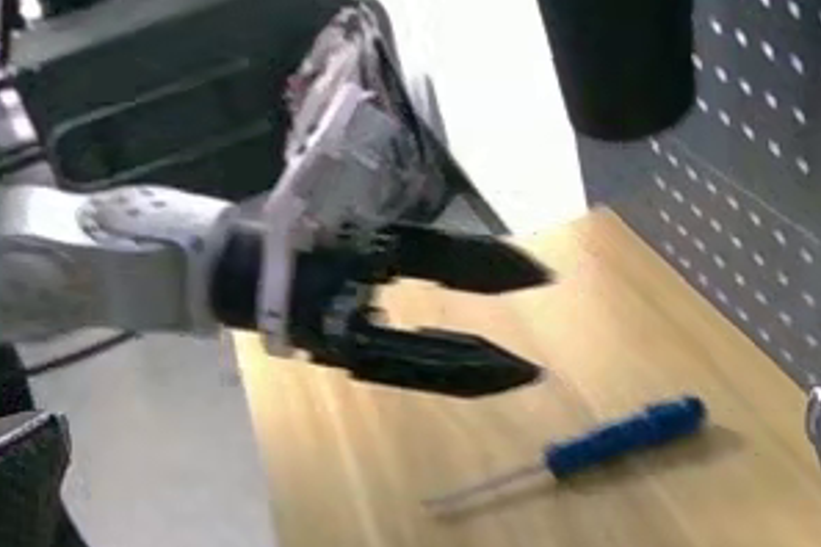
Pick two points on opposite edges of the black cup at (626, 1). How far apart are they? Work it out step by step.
True size ≈ 6.1 cm
Endpoints: (537, 1), (692, 1)
Size in the image = 692 − 537 = 155 px
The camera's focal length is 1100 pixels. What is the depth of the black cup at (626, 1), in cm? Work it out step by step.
Distance from the camera = focal length × true size ÷ size in the image = 1100 × 6.1 ÷ 155 = 43.3 cm
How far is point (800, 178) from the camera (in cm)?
48.9
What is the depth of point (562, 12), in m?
0.444
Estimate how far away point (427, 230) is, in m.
0.494
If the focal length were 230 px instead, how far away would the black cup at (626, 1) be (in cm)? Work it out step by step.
Distance from the camera = focal length × true size ÷ size in the image = 230 × 6.1 ÷ 155 = 9.1 cm
